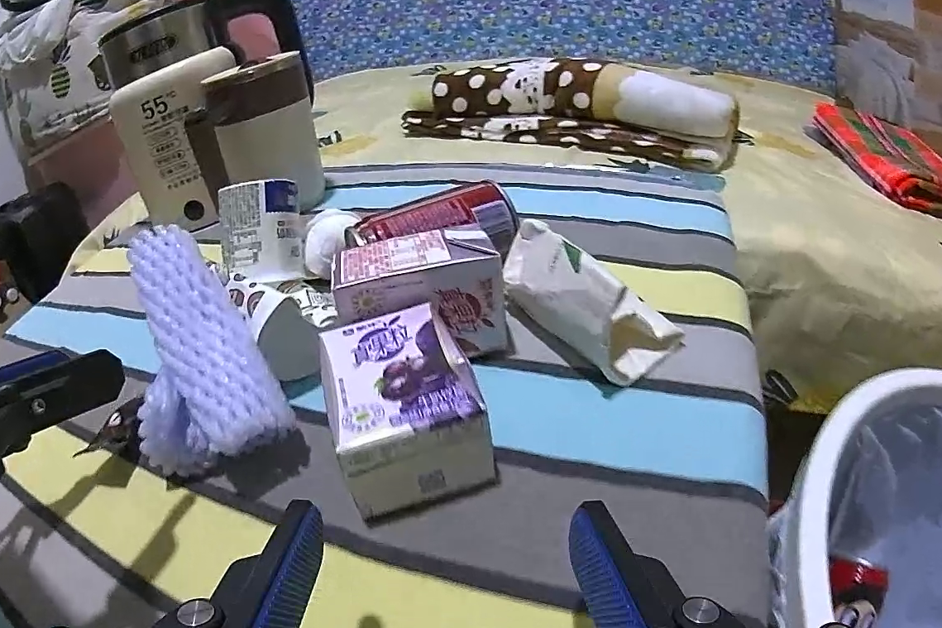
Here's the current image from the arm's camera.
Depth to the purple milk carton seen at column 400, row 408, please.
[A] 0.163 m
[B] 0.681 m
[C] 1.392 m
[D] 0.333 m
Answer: A
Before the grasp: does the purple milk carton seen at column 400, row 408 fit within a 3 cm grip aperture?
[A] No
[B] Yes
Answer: A
